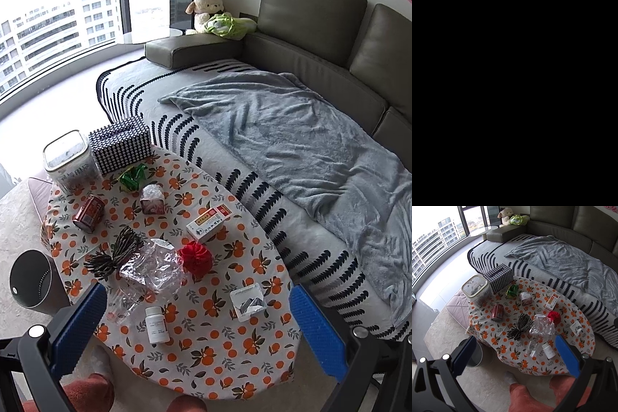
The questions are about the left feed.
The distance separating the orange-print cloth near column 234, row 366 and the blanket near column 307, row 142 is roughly 77.0 cm.
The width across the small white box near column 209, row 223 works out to 5.6 cm.
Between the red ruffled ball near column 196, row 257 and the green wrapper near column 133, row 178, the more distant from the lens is the green wrapper.
